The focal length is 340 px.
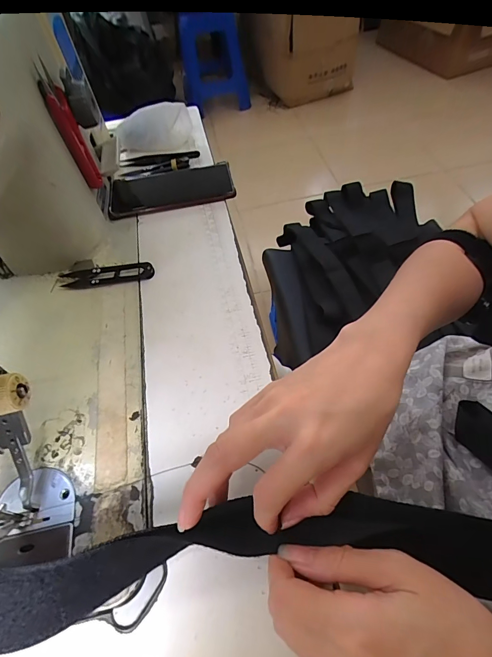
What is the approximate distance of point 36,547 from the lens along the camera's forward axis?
244 millimetres

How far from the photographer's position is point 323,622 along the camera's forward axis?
0.161 metres

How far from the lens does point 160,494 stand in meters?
0.258

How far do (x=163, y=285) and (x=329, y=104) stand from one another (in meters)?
2.353

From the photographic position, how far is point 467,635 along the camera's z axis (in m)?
0.152

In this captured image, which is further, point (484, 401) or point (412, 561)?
point (484, 401)

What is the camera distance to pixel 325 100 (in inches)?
87.30

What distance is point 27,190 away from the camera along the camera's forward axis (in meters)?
0.310

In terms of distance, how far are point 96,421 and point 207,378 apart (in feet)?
0.332

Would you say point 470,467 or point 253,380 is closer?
point 253,380

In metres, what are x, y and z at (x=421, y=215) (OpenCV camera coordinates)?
(0.921, -0.593, 1.809)

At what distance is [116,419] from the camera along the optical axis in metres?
0.292

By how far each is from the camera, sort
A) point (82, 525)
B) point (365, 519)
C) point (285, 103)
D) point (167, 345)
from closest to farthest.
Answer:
point (365, 519) < point (82, 525) < point (167, 345) < point (285, 103)

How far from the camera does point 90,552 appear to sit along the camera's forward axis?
18.9 cm

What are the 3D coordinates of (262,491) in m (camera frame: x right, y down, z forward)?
(0.009, 0.087, 0.183)

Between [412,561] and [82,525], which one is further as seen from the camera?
[82,525]

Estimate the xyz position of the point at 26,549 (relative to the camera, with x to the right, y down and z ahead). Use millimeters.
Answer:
(-155, 156, 243)

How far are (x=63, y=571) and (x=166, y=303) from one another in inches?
9.29

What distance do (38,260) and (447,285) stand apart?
1.324 feet

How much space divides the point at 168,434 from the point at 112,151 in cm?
33.9

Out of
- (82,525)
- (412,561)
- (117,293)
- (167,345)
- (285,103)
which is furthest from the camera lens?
(285,103)

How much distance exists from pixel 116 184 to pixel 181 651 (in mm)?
492

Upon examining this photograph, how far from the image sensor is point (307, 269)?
35.76 inches
